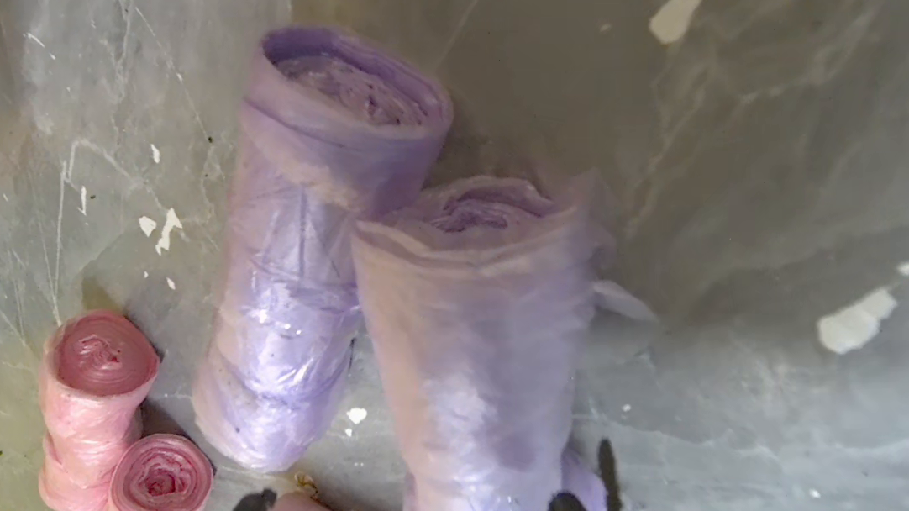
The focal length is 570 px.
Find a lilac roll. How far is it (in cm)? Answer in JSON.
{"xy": [342, 116], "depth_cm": 9.5}
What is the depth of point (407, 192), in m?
0.104
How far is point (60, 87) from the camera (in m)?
0.196
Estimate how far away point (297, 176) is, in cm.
10.1
